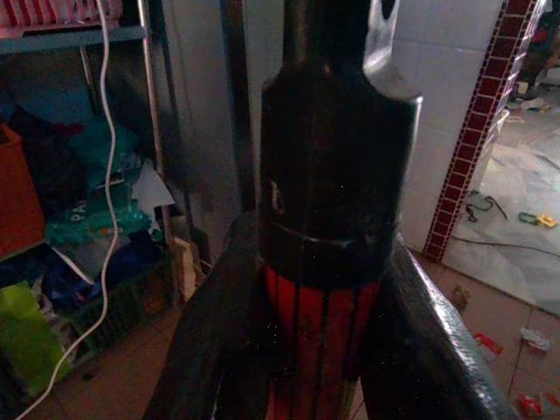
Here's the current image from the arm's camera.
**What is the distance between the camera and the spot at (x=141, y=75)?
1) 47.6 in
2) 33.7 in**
2

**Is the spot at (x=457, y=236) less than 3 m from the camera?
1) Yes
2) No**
1

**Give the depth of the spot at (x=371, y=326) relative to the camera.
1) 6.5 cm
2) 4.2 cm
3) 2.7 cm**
1

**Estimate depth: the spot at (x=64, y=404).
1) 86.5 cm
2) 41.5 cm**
1

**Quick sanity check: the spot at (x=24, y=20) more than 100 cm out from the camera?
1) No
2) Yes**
1

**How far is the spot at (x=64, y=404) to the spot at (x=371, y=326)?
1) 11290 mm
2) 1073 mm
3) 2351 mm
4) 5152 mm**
2

